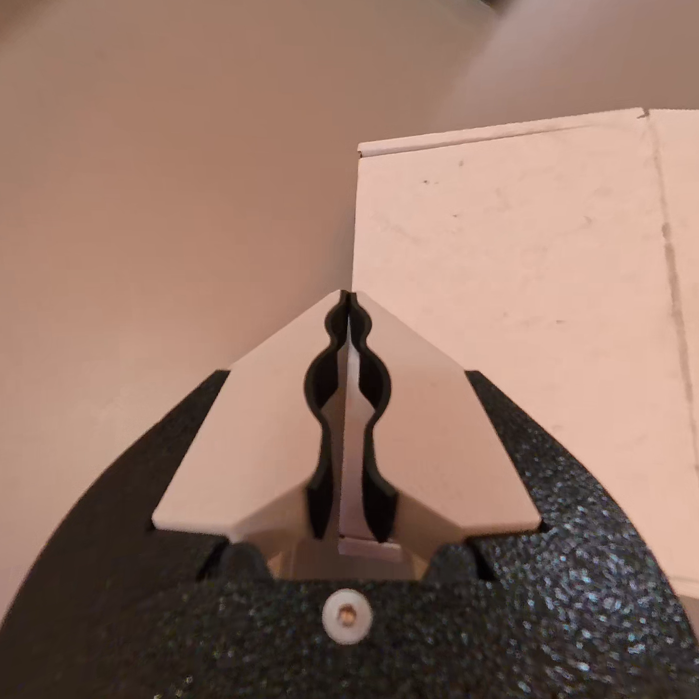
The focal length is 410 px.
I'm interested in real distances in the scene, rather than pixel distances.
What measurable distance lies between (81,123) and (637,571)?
10.09 inches

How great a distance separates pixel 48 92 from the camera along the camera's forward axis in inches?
7.48

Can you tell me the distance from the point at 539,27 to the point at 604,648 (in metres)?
0.348

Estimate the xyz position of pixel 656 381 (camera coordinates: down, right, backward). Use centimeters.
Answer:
(0.9, 9.0, -11.9)

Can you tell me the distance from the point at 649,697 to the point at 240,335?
0.564 feet

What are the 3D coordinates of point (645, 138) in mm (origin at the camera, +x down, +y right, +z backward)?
(-72, 101, -135)

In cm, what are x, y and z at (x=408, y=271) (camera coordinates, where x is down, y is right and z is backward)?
(-2.9, 2.2, -14.7)

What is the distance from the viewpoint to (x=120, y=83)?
19.8 centimetres

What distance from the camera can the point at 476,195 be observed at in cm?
14.6

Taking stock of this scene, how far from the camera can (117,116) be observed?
0.195m

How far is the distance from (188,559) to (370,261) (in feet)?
0.380

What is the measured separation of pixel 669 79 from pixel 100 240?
0.385m

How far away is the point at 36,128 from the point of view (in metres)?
0.186

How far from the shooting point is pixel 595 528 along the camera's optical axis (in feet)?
0.213

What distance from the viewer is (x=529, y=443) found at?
3.11 inches

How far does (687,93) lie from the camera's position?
284mm

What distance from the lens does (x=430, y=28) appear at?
0.809 feet
